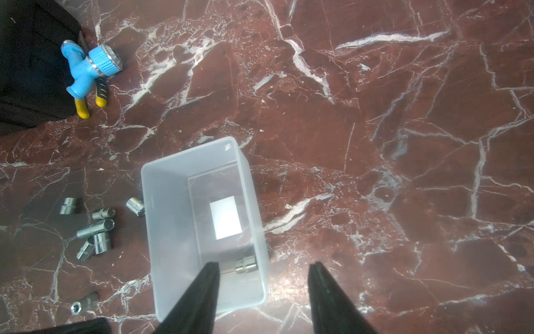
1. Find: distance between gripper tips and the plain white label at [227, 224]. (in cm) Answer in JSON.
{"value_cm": 16.0}
